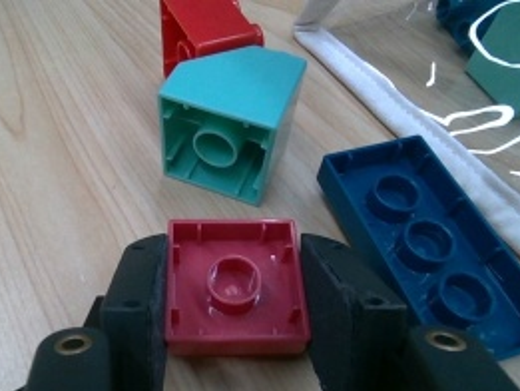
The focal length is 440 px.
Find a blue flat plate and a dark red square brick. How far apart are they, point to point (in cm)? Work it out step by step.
Blue flat plate: at (439, 256), depth ≈ 10.9 cm
Dark red square brick: at (234, 290), depth ≈ 8.8 cm
Difference across the image ≈ 5.4 cm
Depth difference = 10.9 − 8.8 = 2.1 cm
Distance = √(difference across the image² + depth difference²) = √(5.4² + 2.1²) = 5.8 cm
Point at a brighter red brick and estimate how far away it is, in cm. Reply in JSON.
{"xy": [206, 30], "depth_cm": 12.3}
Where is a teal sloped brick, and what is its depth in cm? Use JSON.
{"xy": [234, 120], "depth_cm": 11.3}
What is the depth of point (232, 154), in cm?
11.9
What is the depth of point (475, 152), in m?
0.141
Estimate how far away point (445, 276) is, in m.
0.103
